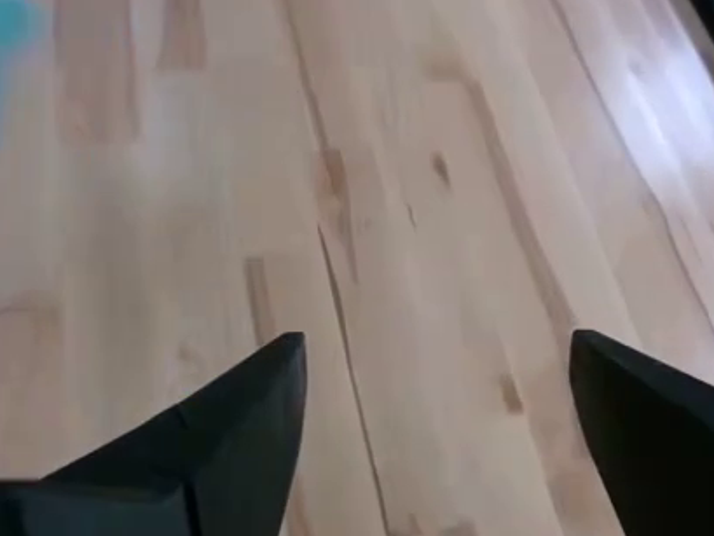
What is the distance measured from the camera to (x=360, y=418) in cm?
28.8

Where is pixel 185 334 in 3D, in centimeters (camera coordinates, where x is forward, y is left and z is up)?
(29.1, 8.5, -3.3)

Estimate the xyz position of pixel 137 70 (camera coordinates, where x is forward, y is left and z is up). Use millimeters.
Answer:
(350, 131, 118)

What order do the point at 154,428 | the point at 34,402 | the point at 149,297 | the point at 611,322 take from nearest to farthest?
the point at 154,428 < the point at 34,402 < the point at 149,297 < the point at 611,322

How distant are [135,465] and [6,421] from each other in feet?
0.805

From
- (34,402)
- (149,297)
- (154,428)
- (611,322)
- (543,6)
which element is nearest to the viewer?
(154,428)

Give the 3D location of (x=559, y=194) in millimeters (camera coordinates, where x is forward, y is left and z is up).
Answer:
(365, -133, 48)

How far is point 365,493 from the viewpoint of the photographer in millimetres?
274

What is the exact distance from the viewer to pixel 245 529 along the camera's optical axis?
0.248 ft

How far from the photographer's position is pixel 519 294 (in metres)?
0.330

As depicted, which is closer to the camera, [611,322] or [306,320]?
[306,320]

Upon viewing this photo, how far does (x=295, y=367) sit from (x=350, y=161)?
0.265 m

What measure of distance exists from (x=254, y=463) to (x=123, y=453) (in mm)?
18

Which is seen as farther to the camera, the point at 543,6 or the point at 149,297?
the point at 543,6

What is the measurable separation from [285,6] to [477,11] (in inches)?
5.61

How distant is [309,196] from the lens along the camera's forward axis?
13.15 inches

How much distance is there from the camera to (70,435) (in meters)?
0.265

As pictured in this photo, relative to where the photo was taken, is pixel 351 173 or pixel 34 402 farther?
pixel 351 173

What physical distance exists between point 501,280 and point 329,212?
0.357ft

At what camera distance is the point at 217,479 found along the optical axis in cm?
6.6

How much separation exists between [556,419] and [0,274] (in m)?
0.293

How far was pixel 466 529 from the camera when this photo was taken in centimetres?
27.3

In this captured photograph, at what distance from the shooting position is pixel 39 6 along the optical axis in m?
0.357
